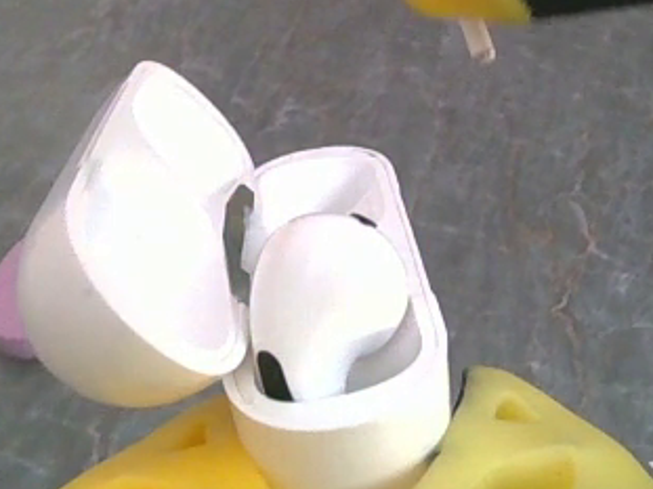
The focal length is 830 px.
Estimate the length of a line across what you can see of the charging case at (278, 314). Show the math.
Real size ≈ 4.4 cm
Endpoints: (76, 151), (437, 442)
Apparent size = √((437 - 76)² + (442 - 151)²) = 464 px
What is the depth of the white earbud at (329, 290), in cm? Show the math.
Real size ≈ 1.6 cm
Endpoints: (329, 215), (329, 395)
Apparent size = 395 - 215 = 180 px
Distance from the camera = focal length · real size / apparent size = 830 · 1.6 / 180 = 7.4 cm
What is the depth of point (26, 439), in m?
0.348
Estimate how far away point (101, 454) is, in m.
0.347
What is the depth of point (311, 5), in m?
0.568
